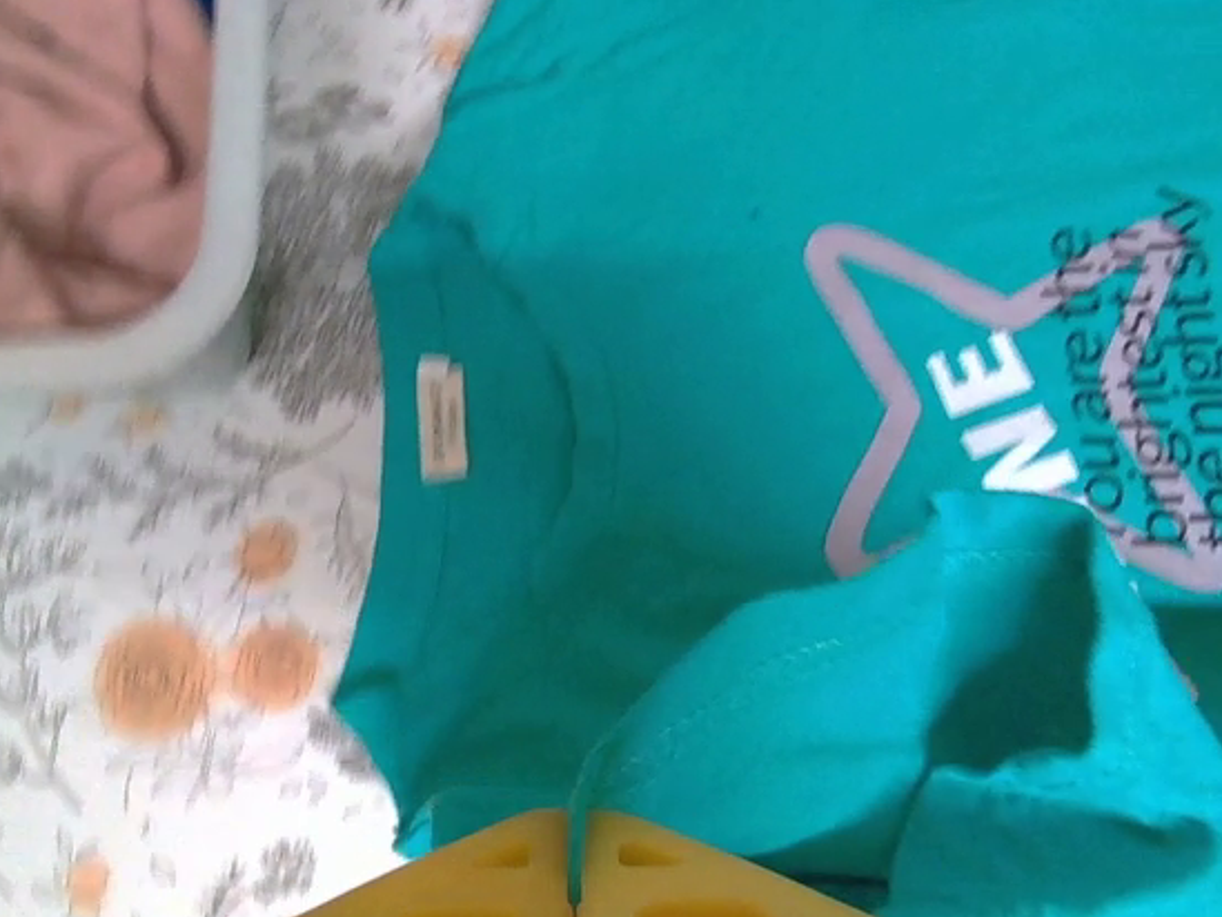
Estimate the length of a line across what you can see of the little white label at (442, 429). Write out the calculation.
Actual span ≈ 4.6 cm
Opposite edges: (438, 354), (446, 480)
Span in the image = sqrt((446 - 438)^2 + (480 - 354)^2) = 126 px
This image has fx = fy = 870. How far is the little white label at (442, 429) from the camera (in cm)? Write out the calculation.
Distance = focal length * actual span / span in the image = 870 * 4.6 / 126 = 31.8 cm
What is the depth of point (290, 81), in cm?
33.5
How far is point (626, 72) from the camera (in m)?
0.33
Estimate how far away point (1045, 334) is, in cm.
31.1
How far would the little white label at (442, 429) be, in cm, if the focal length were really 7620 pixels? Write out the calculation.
Distance = focal length * actual span / span in the image = 7620 * 4.6 / 126 = 278.2 cm
